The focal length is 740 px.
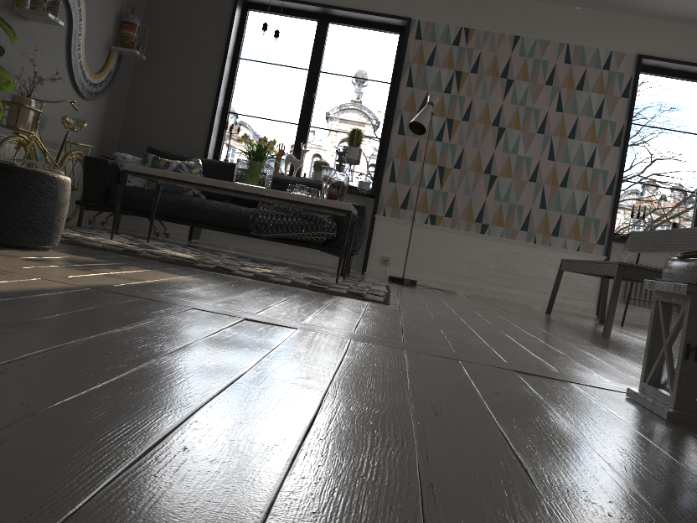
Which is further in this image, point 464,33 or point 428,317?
point 464,33

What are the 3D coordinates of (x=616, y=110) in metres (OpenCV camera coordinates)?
(2.65, -1.49, 7.25)

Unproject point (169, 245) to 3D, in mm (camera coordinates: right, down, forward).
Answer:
(-1261, -110, 5224)

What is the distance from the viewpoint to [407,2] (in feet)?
24.1

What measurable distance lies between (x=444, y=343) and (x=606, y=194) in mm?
5323

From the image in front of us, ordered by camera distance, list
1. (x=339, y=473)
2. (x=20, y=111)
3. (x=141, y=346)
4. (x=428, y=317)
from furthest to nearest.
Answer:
(x=20, y=111) → (x=428, y=317) → (x=141, y=346) → (x=339, y=473)

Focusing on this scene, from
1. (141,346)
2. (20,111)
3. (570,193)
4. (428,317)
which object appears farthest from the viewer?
(570,193)

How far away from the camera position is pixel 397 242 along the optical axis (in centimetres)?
740

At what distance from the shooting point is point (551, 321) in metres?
5.08

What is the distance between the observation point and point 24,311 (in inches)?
63.8

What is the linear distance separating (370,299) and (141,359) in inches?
98.6

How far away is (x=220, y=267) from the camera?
388cm

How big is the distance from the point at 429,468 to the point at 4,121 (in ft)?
17.4

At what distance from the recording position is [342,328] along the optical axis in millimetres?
2388

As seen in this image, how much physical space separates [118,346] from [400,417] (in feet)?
1.82

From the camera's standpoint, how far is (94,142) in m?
7.03

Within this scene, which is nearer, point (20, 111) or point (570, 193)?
point (20, 111)

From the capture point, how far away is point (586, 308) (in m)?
7.28

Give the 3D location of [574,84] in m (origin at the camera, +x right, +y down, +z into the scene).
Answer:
(2.25, -1.76, 7.28)

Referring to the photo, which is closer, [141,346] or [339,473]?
[339,473]

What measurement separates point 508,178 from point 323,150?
3162 centimetres

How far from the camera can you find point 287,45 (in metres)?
38.4

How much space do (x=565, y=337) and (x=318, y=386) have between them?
8.86 ft
